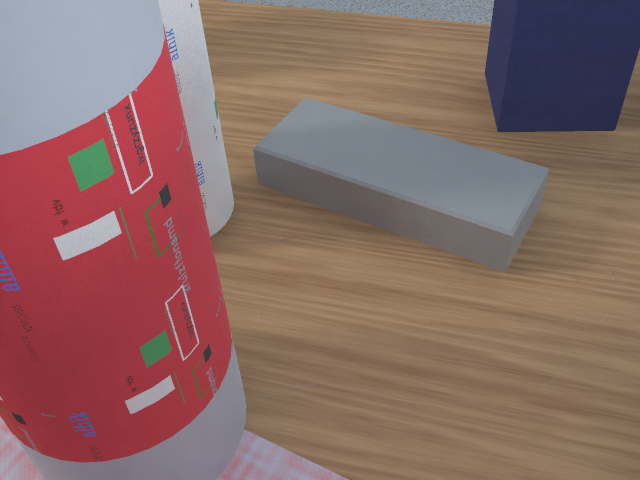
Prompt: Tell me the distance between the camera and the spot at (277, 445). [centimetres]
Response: 25.3

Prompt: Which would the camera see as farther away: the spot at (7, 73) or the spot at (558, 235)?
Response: spot at (558, 235)

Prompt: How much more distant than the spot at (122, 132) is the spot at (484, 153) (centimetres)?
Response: 18.0

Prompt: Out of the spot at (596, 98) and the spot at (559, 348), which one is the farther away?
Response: spot at (596, 98)

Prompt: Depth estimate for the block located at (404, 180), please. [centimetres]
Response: 31.5

